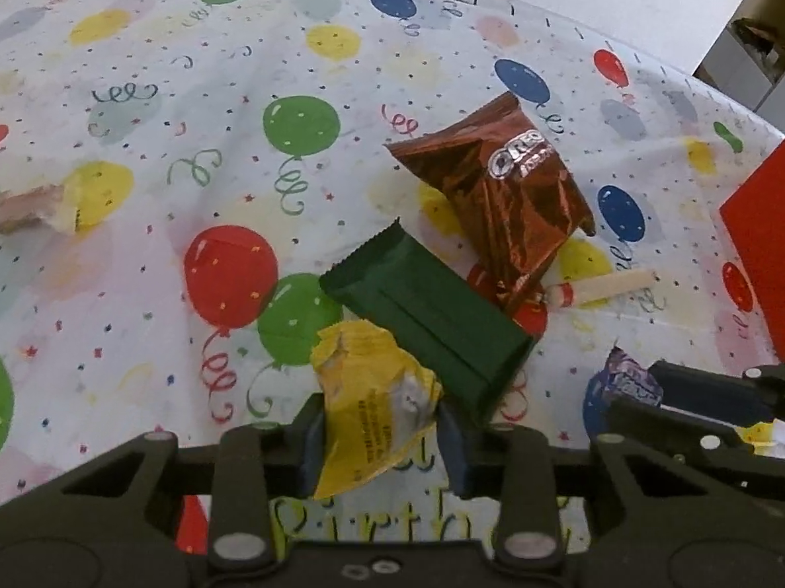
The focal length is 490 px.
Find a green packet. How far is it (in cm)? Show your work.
Position in the image: (391, 283)
Opposite edges: (354, 250), (510, 382)
Apparent size = √((510 − 354)² + (382 − 250)²) = 204 px
Actual size ≈ 8.4 cm
Depth = focal length × actual size / apparent size = 490 × 8.4 / 204 = 20.2 cm
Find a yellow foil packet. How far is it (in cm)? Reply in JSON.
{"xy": [381, 399], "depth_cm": 12.9}
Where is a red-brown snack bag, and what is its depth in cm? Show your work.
Position in the image: (516, 202)
Opposite edges: (454, 124), (552, 260)
Apparent size = √((552 − 454)² + (260 − 124)²) = 168 px
Actual size ≈ 7.4 cm
Depth = focal length × actual size / apparent size = 490 × 7.4 / 168 = 21.6 cm
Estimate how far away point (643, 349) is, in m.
0.226
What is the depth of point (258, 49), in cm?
27.6
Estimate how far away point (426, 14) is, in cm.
34.7
